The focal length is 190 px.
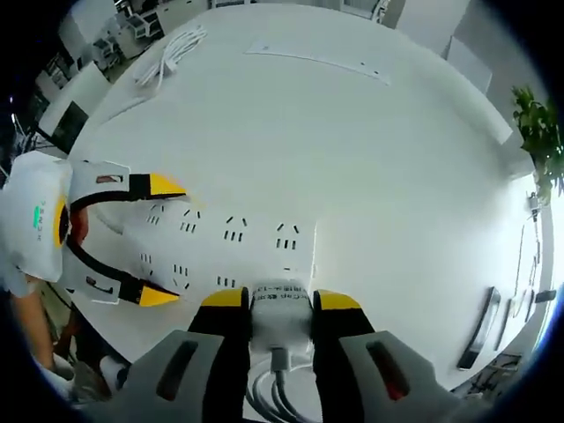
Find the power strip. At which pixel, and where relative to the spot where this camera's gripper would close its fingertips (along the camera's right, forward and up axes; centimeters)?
[225,242], offset (-6.0, 2.7, 2.7)

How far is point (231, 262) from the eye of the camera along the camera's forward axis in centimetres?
15.0

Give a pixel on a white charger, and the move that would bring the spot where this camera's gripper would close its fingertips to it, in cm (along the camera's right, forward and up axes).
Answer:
[280,308], offset (-1.2, -4.0, 0.4)

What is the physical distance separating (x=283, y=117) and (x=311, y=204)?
121 millimetres

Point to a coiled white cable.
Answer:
[172,48]

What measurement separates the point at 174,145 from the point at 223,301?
0.713 feet

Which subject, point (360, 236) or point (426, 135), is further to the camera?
point (426, 135)

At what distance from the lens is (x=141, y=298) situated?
120mm

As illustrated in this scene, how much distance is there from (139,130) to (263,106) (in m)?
0.212

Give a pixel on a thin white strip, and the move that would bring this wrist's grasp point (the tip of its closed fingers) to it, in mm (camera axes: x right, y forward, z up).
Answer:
(310, 55), offset (45, 138, 354)

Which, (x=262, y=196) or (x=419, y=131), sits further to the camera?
(x=419, y=131)

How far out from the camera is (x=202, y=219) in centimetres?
16.1

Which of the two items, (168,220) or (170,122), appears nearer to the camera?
(168,220)

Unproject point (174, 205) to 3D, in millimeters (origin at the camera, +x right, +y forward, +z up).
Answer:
(-109, 167, 4)

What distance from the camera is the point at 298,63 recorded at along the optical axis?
0.257 meters

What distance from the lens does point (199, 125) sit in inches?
8.60

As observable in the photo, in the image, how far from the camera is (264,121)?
0.716 ft

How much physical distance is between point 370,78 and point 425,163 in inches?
7.33

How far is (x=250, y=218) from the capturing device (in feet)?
0.531

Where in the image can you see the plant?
(539, 132)

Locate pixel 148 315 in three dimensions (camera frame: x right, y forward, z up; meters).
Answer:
(-0.161, 0.155, -0.127)

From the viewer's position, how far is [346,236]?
0.182 meters
